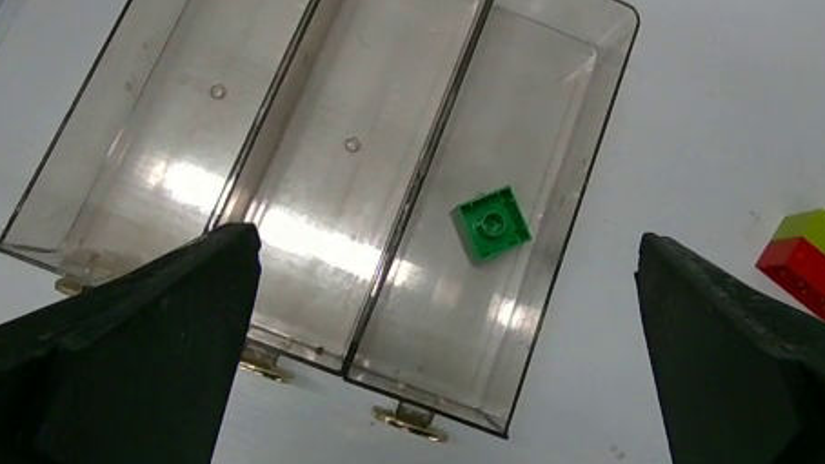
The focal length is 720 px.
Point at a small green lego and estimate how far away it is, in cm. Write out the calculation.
Pixel: (491, 221)
Edge pixels: (461, 237), (520, 212)
Apparent span = sqrt((520 - 461)^2 + (237 - 212)^2) = 64 px
True span ≈ 3.6 cm
Depth = focal length * true span / apparent span = 720 * 3.6 / 64 = 40.5 cm
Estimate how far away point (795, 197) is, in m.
0.43
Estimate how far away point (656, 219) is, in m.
0.42
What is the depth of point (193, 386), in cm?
11.7
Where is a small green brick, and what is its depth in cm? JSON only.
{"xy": [813, 226], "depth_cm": 39.9}
